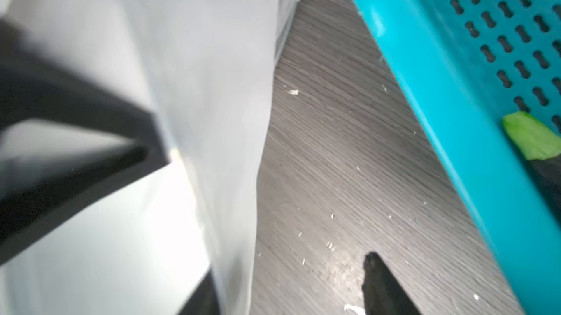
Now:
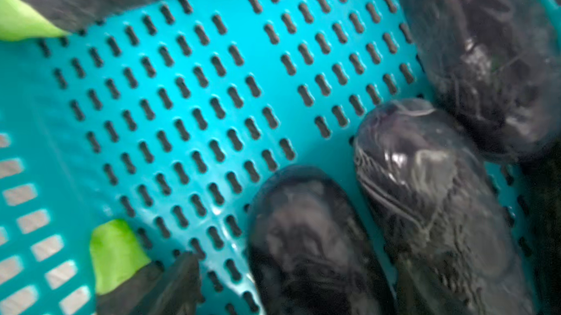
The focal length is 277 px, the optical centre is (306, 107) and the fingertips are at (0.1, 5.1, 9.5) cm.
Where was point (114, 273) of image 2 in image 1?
[547, 145]
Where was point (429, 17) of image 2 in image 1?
out of view
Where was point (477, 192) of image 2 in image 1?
out of view
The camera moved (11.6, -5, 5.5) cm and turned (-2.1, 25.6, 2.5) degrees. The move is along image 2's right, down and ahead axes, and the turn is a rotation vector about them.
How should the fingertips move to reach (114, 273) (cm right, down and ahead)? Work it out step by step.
In image 1: (547, 145)
Lens distortion: small
With the camera's turn undone = (547, 145) rotated by (2.1, -25.6, -2.5) degrees = (383, 122)
Disparity in x = 383 - 114 = 269 px
Pixels from centre = 383 - 306 = 77 px
Depth = (focal length * move right - pixels from centre * move ahead) / disparity = (277 * 11.6 - 77 * 5.5) / 269 = (3213.2 - 423.5) / 269 = 2789.7 / 269 = 10.4 cm
Right of the camera: about -7.2 cm
Down from the camera: about 5.8 cm
From the fingertips = (right, down, depth) - fingertips = (-7.2, 5.8, 10.4) - (0.1, 5.1, 9.5) = (-7.3, 0.7, 0.9) cm
Between the fingers? no
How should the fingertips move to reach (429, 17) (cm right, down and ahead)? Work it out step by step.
In image 1: out of view, so can't triangulate
Depth by eye: about 9.5 cm
Right of the camera: about 4.3 cm
Down from the camera: about -2.9 cm
From the fingertips = (right, down, depth) - fingertips = (4.3, -2.9, 9.5) - (0.1, 5.1, 9.5) = (4.2, -8.0, 0.0) cm
Between the fingers? no
